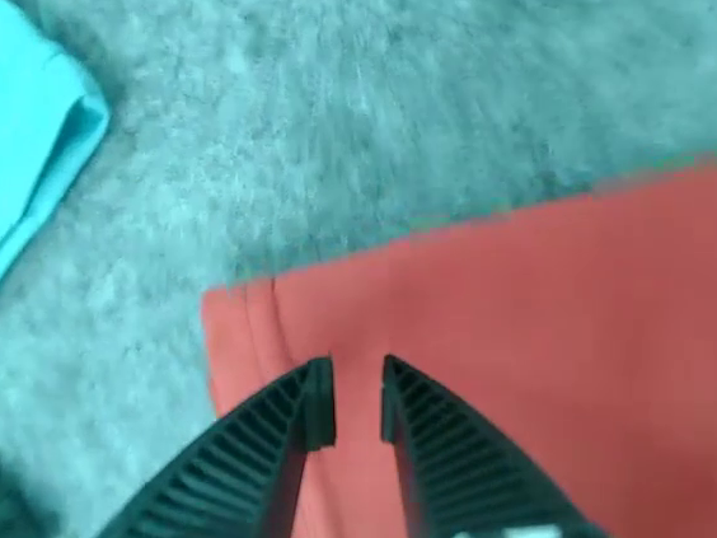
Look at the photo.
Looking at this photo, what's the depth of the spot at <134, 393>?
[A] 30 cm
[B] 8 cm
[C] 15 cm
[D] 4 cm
C

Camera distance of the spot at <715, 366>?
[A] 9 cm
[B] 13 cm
B

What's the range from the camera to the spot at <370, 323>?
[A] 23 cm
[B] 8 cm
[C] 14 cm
C

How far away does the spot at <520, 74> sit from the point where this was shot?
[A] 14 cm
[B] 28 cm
A

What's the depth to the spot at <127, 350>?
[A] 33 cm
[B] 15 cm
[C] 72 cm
B

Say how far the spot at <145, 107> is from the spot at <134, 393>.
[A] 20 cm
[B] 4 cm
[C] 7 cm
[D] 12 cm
C

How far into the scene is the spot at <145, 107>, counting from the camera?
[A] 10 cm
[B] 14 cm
B

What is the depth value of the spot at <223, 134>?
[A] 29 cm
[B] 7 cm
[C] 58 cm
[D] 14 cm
D

